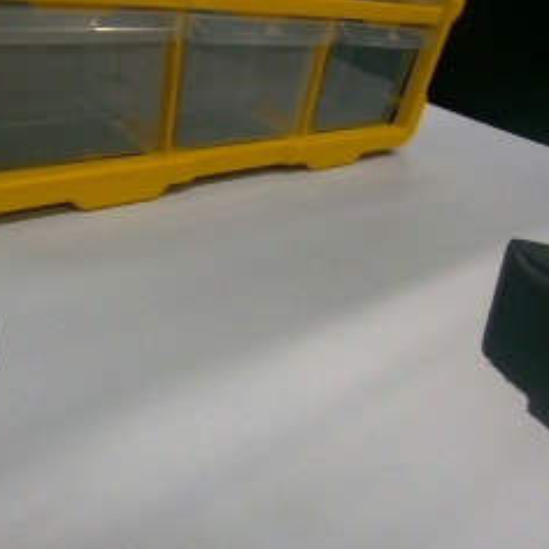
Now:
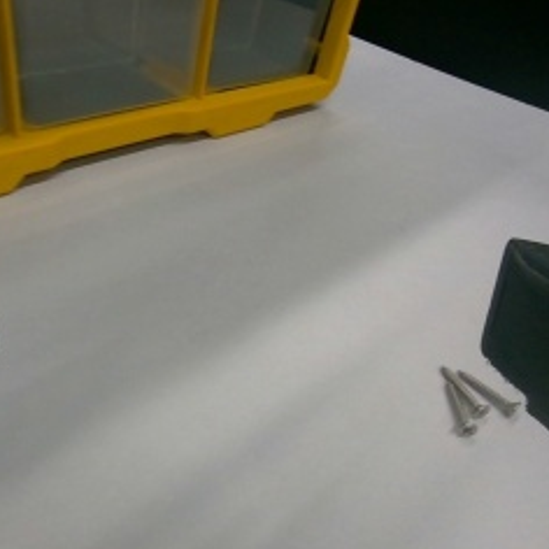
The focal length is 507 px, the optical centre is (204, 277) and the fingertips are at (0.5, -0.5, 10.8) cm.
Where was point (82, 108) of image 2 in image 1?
[213, 137]
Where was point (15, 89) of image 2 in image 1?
[171, 119]
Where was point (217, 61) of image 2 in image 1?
[317, 108]
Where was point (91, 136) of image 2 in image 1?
[219, 159]
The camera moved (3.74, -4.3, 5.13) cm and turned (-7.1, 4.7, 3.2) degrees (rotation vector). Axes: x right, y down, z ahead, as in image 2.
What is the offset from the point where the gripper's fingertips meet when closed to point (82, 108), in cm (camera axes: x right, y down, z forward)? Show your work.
Same point in image 1: (213, 137)
Lens distortion: small
Without the rotation = (213, 137) rotated by (7.1, -4.7, -3.2) degrees = (161, 67)
Parallax in x = 161 - 82 = 79 px
Pixels from centre = 161 - 204 = -43 px
Depth = (focal length * move right - pixels from centre * move ahead) / parallax = (507 * 3.74 - (-43) * 5.13) / 79 = (1896.18 - (-220.59)) / 79 = 2116.77 / 79 = 26.8 cm
Right of the camera = (x - centre x) * depth / focal length = (82 - 204) * 26.8 / 507 = -6.4 cm
Down from the camera = (y - centre y) * depth / focal length = (108 - 277) * 26.8 / 507 = -8.9 cm
From the fingertips = (right, down, depth) - fingertips = (-6.4, -8.9, 26.8) - (0.5, -0.5, 10.8) = (-6.9, -8.4, 16.0) cm
If I closed now, would that point be between the fingertips? no
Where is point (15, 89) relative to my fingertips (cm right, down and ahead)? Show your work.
Same point in image 1: (171, 119)
Lens distortion: small
Without the rotation = (171, 119) rotated by (7.1, -4.7, -3.2) degrees = (115, 48)
Parallax in x = 115 - 15 = 100 px
Pixels from centre = 115 - 204 = -89 px
Depth = (focal length * move right - pixels from centre * move ahead) / parallax = (507 * 3.74 - (-89) * 5.13) / 100 = (1896.18 - (-456.57)) / 100 = 2352.75 / 100 = 23.5 cm
Right of the camera = (x - centre x) * depth / focal length = (15 - 204) * 23.5 / 507 = -8.8 cm
Down from the camera = (y - centre y) * depth / focal length = (89 - 277) * 23.5 / 507 = -8.7 cm
From the fingertips = (right, down, depth) - fingertips = (-8.8, -8.7, 23.5) - (0.5, -0.5, 10.8) = (-9.3, -8.2, 12.7) cm
If I closed now, would that point be between the fingertips? no
